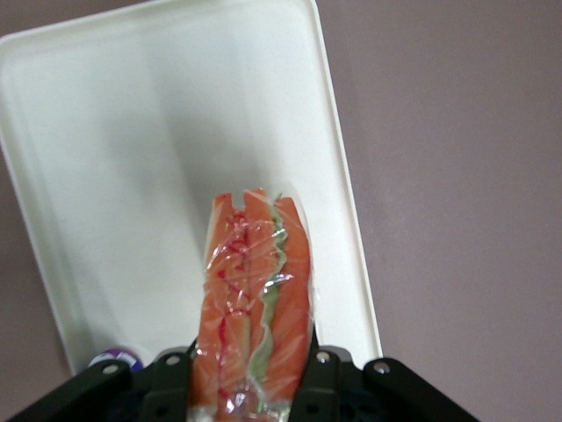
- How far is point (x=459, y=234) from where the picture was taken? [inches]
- 11.2 in
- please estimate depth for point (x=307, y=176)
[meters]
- 0.280 m
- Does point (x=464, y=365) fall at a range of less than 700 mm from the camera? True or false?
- true
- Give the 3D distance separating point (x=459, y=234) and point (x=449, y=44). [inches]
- 6.1 in
